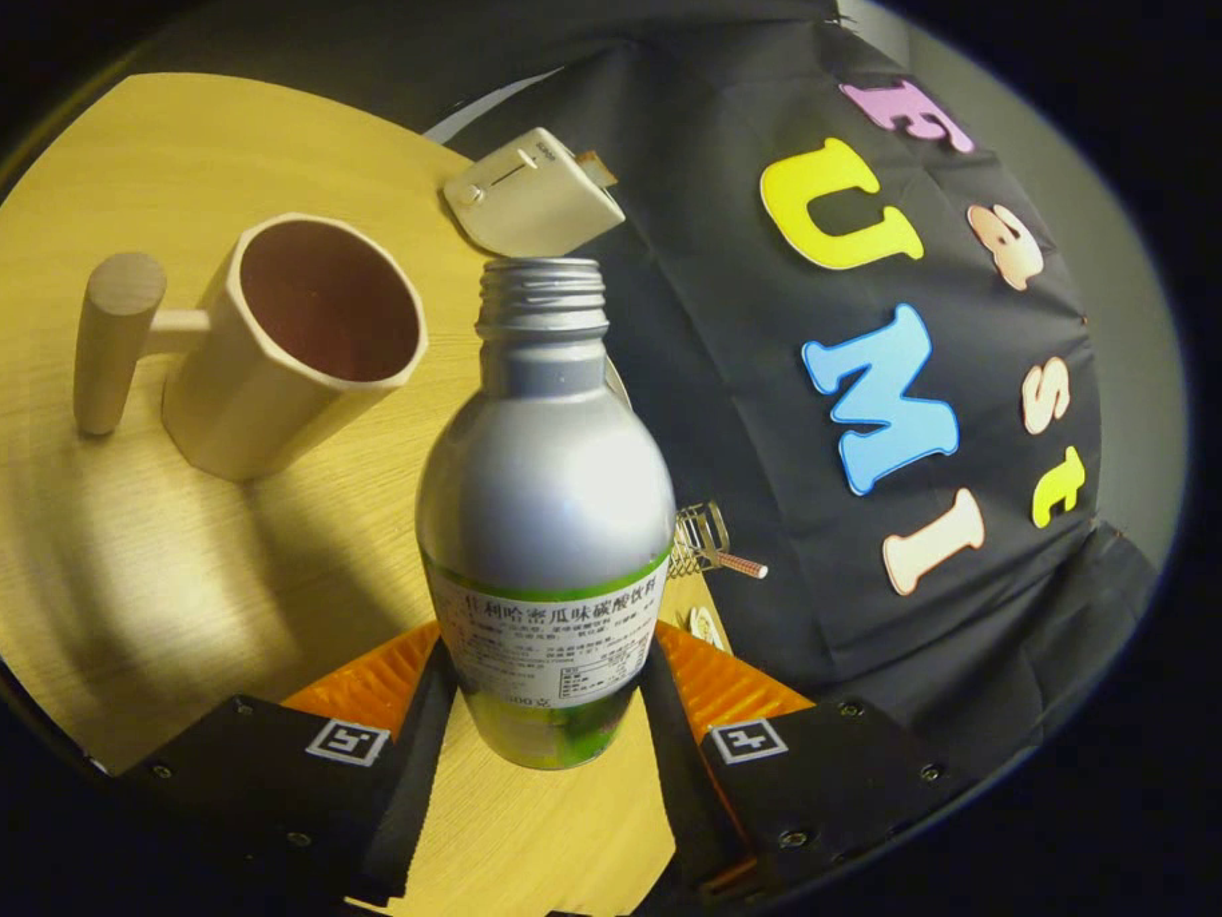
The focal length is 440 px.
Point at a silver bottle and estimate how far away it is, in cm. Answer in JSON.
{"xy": [546, 487], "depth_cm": 8.0}
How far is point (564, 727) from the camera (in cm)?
10.8
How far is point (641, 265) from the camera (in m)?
0.715
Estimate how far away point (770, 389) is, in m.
0.689
